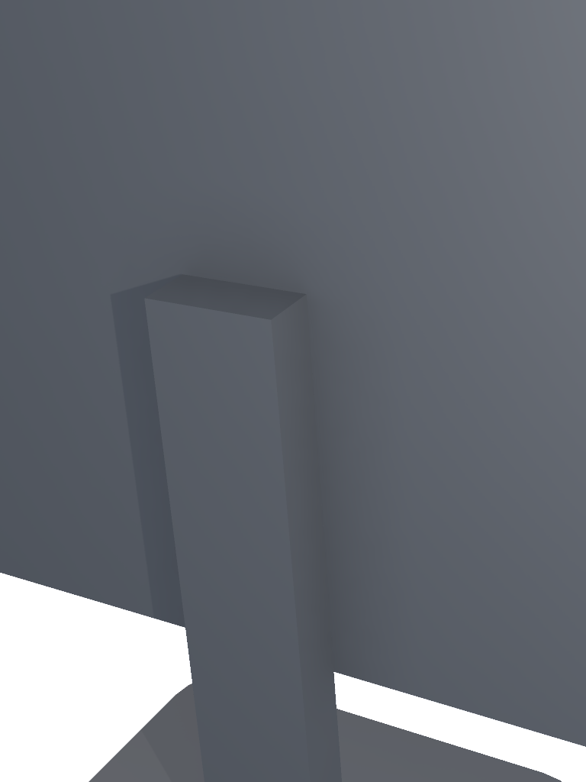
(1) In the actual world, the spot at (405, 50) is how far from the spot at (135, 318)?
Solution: 17.0 cm.
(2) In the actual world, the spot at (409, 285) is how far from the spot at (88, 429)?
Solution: 18.0 cm.
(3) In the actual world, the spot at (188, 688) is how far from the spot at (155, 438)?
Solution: 21.1 cm.
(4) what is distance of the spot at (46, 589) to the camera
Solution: 89.5 cm.
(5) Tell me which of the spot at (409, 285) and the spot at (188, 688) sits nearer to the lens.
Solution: The spot at (409, 285).
